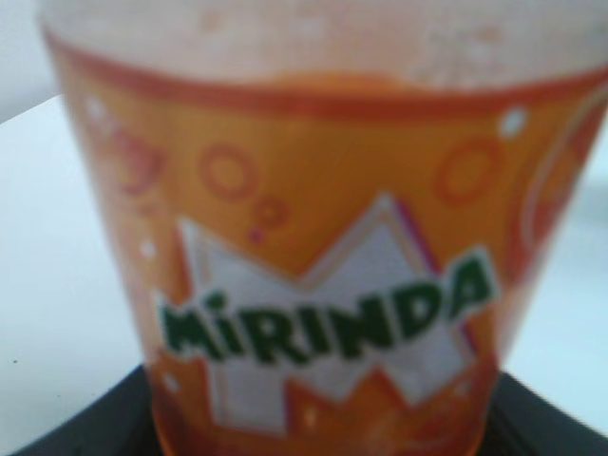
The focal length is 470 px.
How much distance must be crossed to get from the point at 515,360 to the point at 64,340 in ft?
0.720

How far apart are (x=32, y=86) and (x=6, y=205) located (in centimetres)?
15.4

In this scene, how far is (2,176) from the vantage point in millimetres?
359

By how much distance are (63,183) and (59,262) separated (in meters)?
0.091

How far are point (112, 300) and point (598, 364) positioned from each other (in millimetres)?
245

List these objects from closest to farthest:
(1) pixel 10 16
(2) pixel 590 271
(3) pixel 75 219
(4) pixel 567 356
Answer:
(4) pixel 567 356, (2) pixel 590 271, (3) pixel 75 219, (1) pixel 10 16

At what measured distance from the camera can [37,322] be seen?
0.245 metres

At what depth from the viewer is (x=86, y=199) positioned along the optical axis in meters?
0.332

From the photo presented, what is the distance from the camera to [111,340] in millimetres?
234

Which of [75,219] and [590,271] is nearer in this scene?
[590,271]

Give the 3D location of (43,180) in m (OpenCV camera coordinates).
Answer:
(-0.195, -0.024, 0.353)

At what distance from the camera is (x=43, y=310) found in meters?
0.251

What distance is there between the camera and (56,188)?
1.131ft

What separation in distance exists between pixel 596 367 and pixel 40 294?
285mm

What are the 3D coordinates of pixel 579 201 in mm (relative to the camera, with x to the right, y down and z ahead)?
(187, -7, 321)

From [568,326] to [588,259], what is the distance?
59mm

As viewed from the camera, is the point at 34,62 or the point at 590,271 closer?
the point at 590,271

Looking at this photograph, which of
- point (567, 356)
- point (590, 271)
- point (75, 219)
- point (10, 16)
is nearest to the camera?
point (567, 356)

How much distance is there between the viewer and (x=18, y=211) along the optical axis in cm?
32.4

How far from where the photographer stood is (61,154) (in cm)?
38.3

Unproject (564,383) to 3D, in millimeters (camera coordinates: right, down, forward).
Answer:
(117, 77, 212)

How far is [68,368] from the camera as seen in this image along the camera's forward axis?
0.222 m

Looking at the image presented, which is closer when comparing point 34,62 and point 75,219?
point 75,219
